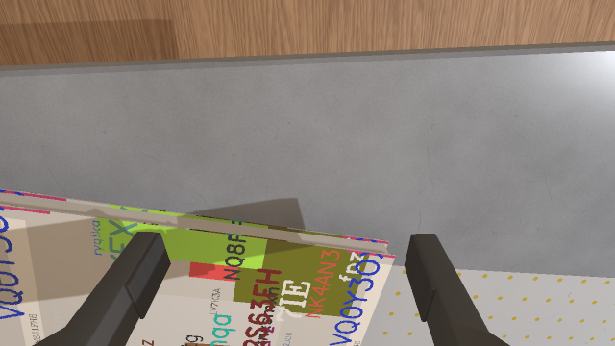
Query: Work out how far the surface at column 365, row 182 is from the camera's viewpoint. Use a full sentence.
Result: The surface at column 365, row 182 is at a depth of 146 millimetres.
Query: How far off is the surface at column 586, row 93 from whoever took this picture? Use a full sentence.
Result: The surface at column 586, row 93 is at a depth of 137 millimetres.
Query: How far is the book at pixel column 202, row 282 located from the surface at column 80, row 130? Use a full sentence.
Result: As the crow flies, the book at pixel column 202, row 282 to the surface at column 80, row 130 is 83 millimetres.
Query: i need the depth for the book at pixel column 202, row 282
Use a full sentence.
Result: The book at pixel column 202, row 282 is at a depth of 148 millimetres.
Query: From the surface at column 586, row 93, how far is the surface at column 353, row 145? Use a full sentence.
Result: The Euclidean distance from the surface at column 586, row 93 to the surface at column 353, row 145 measures 103 millimetres.
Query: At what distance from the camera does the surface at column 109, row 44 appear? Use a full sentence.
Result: The depth of the surface at column 109, row 44 is 686 millimetres.
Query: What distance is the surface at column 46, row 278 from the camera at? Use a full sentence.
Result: The distance from the camera to the surface at column 46, row 278 is 141 millimetres.
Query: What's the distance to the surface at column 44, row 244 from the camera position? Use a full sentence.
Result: The surface at column 44, row 244 appears at a camera distance of 134 millimetres.
